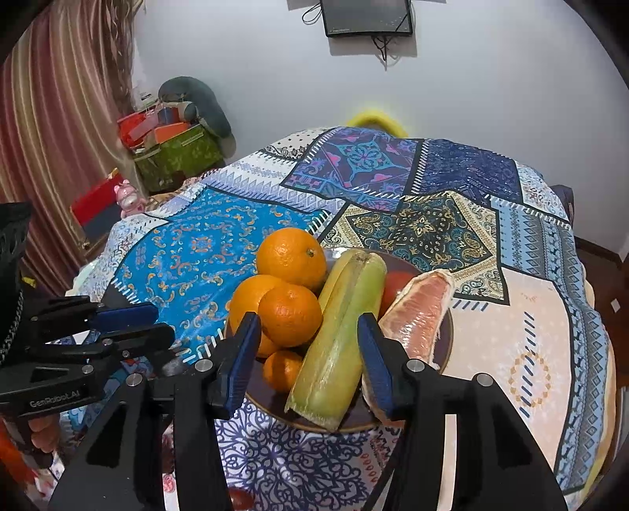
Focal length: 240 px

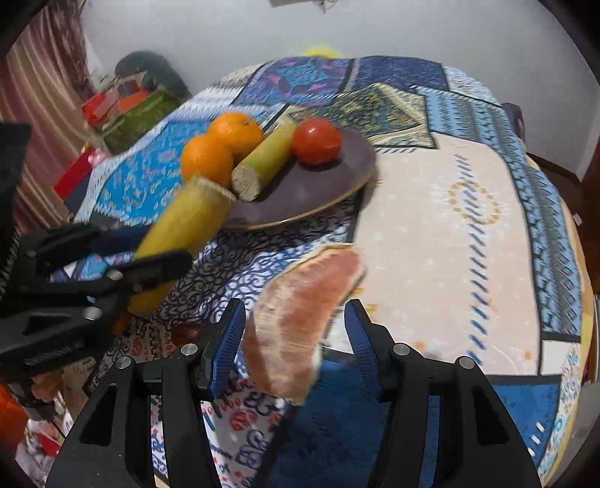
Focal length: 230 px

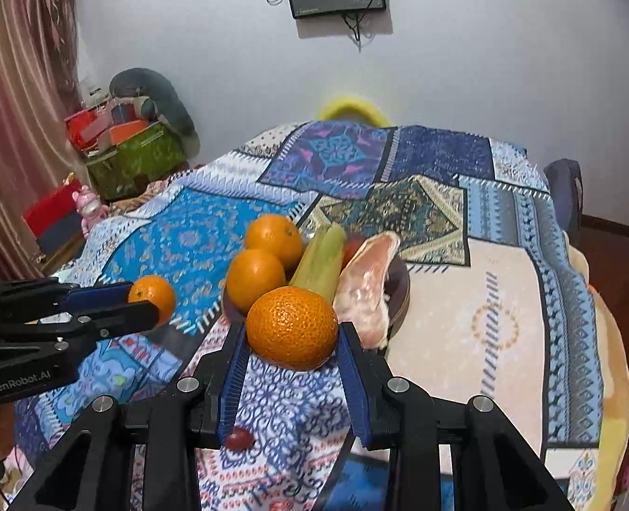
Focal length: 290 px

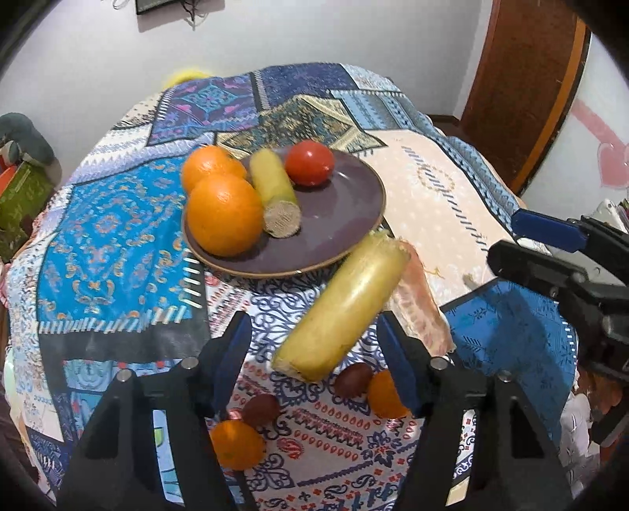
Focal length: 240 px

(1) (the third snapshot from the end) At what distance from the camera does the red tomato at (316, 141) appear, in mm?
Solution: 192
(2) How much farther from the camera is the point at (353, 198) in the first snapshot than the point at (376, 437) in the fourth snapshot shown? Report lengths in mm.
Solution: 242
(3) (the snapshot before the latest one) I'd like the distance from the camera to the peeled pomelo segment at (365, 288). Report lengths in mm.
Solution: 230
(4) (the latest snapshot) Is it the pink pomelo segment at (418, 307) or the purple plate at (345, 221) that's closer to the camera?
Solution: pink pomelo segment
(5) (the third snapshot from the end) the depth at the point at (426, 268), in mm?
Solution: 140
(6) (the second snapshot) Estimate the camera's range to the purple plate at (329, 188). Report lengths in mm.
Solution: 191
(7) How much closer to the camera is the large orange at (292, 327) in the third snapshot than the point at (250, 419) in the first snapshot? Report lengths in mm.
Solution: 50
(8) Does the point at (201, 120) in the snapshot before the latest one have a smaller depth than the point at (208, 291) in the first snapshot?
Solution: no
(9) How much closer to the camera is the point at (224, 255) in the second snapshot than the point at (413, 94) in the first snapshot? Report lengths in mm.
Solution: 673
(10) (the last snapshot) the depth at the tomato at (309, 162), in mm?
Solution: 220
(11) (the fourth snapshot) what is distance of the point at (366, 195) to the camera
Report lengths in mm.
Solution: 223
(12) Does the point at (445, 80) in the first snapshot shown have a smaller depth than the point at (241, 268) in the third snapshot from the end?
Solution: no
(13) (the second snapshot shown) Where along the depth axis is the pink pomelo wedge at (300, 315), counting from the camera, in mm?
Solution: 125
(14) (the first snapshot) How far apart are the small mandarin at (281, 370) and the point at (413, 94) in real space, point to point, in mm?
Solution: 1219
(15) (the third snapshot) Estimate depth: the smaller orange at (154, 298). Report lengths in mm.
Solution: 153
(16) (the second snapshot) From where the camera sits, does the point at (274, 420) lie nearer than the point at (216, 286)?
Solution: yes
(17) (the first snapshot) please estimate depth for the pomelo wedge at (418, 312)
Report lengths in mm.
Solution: 139
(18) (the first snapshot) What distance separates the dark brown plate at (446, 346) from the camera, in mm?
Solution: 153
